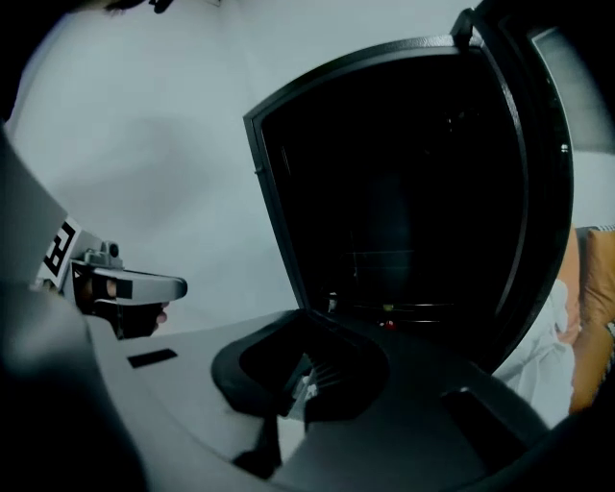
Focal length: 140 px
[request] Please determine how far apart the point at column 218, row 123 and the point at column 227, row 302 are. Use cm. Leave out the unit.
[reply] 73.7
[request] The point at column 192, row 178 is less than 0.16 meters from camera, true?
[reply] nope
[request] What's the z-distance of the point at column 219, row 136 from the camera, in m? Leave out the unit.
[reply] 0.470
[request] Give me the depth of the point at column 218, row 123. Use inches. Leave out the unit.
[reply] 18.0
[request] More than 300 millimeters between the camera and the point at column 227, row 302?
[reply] yep
